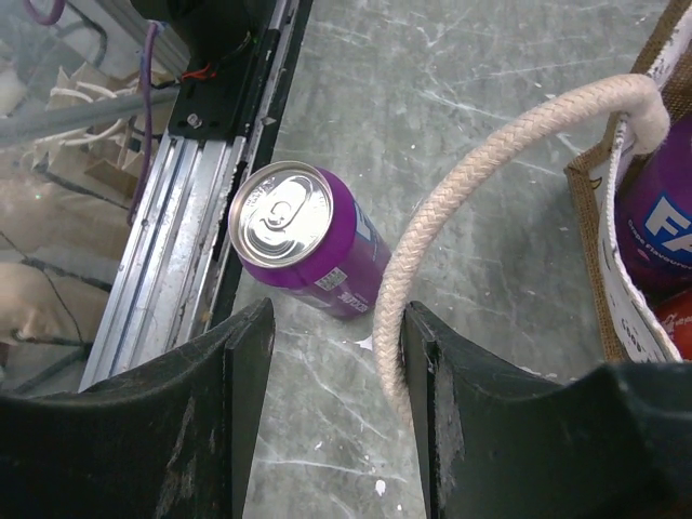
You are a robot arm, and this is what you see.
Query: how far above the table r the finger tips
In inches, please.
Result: ~5.5 inches.
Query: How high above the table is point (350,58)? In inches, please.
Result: ~0.0 inches.
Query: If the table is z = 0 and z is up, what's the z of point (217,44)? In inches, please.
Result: ~1.4 inches.
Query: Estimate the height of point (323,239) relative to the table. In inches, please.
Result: ~4.5 inches.
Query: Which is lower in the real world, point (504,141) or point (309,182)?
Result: Point (309,182).
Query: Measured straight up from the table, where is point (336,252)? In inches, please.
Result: ~4.0 inches.
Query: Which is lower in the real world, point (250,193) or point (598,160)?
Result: Point (598,160).
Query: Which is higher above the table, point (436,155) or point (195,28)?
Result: Point (195,28).
